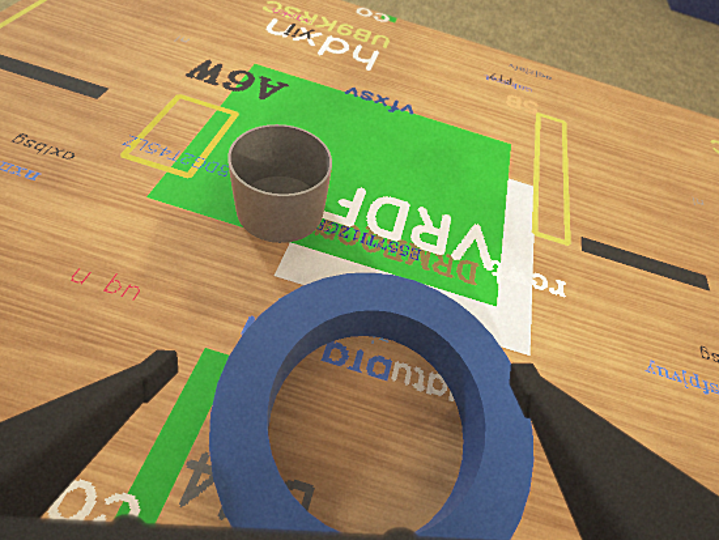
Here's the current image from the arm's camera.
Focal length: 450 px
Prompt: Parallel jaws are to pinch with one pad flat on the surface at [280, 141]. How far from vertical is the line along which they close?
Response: 89 deg.

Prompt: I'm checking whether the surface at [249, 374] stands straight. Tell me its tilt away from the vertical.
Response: 90 deg.

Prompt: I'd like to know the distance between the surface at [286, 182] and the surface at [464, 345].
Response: 126 mm.

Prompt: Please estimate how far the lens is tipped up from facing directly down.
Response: 34 deg.

